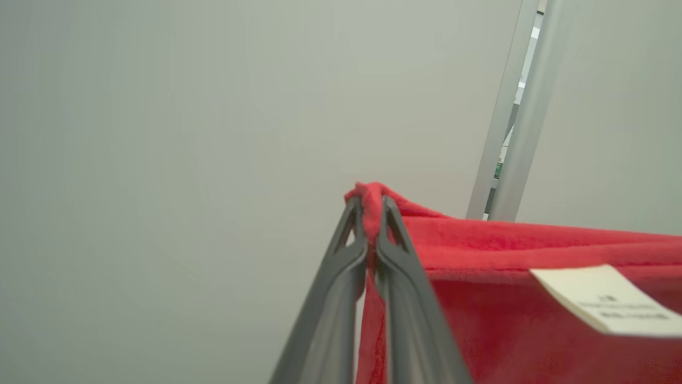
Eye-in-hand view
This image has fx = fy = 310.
Is the surface at x=477, y=126 at less than 20 cm from the camera? Write 1 for yes and 0 for no.

0

At what distance from the camera does the surface at x=371, y=145 appear in centimetres? Just the number.

41.4

Please estimate how far the plain pale wall at pixel x=143, y=128 lies from the slim grey post at pixel x=527, y=98. (Unit: centimetres) Just the number.

50.7

I'd like the distance from the camera to the plain pale wall at pixel x=143, y=128. (Unit: centimetres) Just the number.

39.1

